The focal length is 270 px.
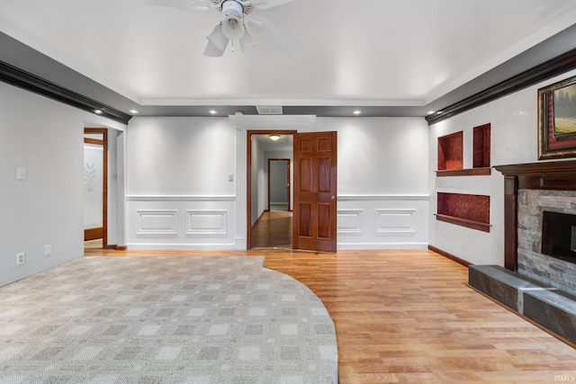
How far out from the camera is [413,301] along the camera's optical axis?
9.00ft

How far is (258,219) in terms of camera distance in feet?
27.2

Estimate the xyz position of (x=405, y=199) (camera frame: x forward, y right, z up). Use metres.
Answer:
(4.89, 2.14, -0.13)

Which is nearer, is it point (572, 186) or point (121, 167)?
point (572, 186)

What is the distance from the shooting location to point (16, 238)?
2.93m

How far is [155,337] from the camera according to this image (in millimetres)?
1836

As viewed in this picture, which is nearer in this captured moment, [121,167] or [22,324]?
[22,324]

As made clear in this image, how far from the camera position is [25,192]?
303cm

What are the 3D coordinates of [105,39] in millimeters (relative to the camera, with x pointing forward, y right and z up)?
(2402, -1627, 1366)

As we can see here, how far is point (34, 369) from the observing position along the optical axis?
1522mm

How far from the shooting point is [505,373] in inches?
68.1

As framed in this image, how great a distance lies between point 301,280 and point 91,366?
221 cm

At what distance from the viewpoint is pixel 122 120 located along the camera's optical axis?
15.2 ft

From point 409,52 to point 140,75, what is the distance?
2.99m

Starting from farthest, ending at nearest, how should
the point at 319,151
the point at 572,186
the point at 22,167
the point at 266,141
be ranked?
the point at 266,141 → the point at 319,151 → the point at 22,167 → the point at 572,186

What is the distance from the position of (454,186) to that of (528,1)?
2815mm

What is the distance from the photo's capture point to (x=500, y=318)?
7.88 ft

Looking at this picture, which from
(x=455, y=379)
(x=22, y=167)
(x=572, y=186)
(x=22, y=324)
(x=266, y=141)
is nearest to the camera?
(x=455, y=379)

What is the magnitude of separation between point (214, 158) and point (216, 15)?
9.77 feet

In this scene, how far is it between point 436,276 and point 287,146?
7355 mm

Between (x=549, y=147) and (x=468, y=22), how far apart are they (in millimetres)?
1598

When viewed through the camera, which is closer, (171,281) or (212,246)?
(171,281)

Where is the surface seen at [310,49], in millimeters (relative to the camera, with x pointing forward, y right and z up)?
(2572, 219, 1368)
